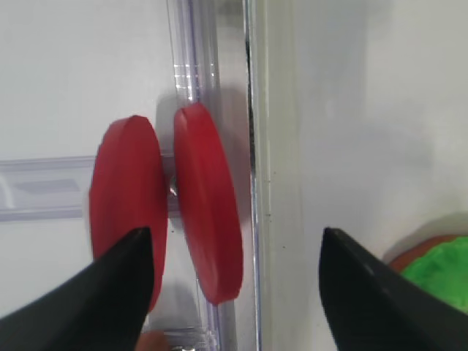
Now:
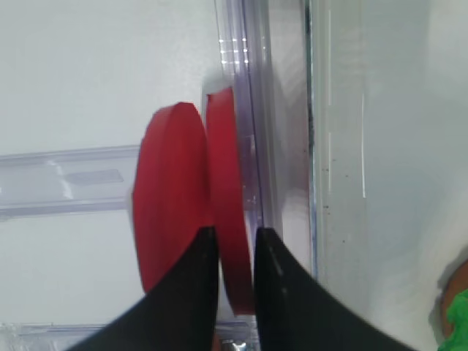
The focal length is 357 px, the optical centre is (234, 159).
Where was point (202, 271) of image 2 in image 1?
on the gripper
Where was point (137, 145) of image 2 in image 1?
[93, 156]
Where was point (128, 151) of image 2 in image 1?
[84, 161]
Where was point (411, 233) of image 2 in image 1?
hidden
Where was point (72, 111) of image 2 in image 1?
[32, 123]
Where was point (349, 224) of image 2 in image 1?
[288, 231]
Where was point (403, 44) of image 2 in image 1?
[329, 76]
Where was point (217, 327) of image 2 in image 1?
[168, 333]
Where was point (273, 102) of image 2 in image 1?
[220, 120]
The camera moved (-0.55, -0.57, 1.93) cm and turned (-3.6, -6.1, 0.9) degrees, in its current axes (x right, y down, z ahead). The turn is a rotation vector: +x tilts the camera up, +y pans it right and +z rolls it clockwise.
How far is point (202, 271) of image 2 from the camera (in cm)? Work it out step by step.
In image 1: it moves with the camera, so can't triangulate
Depth ≈ 8.8 cm
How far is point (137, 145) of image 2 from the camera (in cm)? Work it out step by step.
In image 1: (93, 156)
Lens distortion: small
Without the rotation = (93, 156) rotated by (3.6, 6.1, -0.9) degrees = (135, 136)
Disparity in y = 136 - 145 = -9 px, too small to triangulate
Depth ≈ 18.0 cm
